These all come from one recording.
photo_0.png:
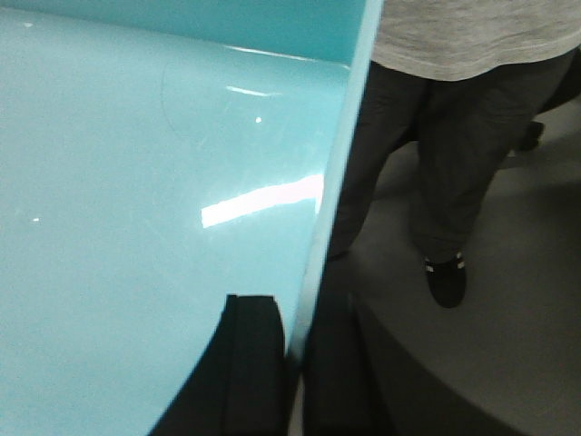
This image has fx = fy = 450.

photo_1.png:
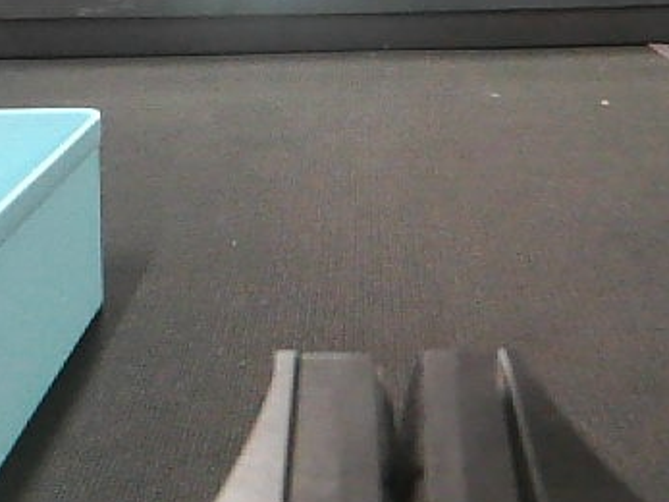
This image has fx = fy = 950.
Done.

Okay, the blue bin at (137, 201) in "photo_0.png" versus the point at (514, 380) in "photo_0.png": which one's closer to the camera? blue bin at (137, 201) in "photo_0.png"
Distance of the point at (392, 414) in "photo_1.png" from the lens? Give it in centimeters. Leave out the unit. 10.3
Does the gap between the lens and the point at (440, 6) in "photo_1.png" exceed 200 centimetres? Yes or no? No
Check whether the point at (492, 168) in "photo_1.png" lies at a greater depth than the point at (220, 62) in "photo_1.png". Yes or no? No
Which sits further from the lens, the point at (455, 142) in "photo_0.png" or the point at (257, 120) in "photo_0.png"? point at (455, 142) in "photo_0.png"
